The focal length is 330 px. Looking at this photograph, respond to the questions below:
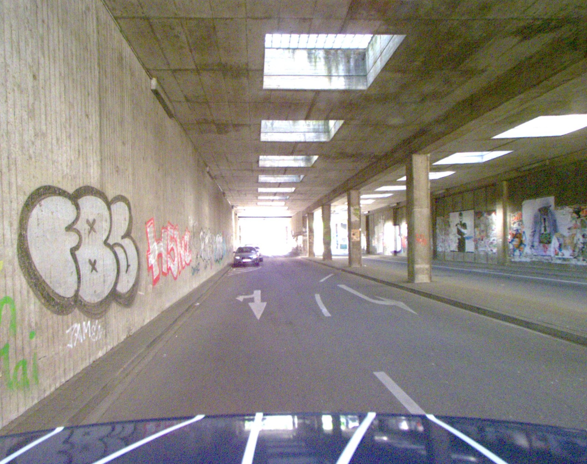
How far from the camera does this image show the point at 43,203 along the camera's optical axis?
308 cm

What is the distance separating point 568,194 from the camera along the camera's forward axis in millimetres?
15620

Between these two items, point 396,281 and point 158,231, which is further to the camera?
point 396,281

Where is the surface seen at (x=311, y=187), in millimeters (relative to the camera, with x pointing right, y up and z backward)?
(852, 2593, -19876)

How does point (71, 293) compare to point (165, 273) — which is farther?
point (165, 273)

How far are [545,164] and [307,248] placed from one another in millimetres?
22199

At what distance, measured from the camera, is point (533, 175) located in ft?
56.3

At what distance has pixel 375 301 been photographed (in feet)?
30.4

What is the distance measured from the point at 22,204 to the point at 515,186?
20.9 m

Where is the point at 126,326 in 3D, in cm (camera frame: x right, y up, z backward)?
(-270, -151, -501)

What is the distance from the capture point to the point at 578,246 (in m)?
15.1

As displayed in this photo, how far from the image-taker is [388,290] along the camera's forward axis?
36.4ft

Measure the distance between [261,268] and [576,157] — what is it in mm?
15742

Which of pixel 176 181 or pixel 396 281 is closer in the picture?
pixel 176 181

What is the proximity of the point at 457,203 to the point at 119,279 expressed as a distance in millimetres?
23102

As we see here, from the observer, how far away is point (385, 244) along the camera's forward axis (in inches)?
1417

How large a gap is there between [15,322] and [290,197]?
884 inches

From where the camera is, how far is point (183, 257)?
937cm

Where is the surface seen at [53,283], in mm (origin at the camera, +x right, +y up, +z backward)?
(-2534, -536, -3214)

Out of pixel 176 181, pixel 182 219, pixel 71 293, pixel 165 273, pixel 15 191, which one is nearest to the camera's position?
pixel 15 191

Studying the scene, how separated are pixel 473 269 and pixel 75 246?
1959 centimetres

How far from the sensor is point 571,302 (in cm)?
881

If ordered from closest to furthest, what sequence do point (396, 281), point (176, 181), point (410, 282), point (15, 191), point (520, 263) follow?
1. point (15, 191)
2. point (176, 181)
3. point (410, 282)
4. point (396, 281)
5. point (520, 263)
